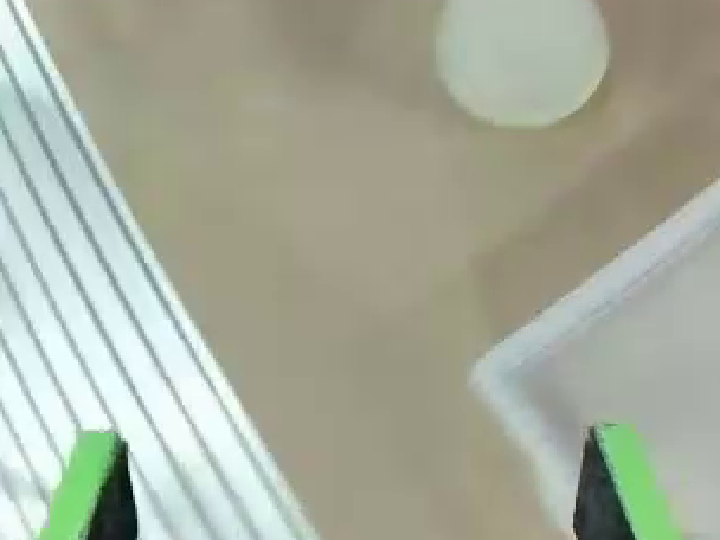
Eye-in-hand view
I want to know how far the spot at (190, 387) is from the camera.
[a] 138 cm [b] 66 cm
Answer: b
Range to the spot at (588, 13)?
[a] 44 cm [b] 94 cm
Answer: a
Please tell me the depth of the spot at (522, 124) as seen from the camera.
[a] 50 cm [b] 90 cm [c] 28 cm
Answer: a
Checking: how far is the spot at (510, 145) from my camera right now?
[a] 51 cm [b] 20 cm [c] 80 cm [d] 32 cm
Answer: a
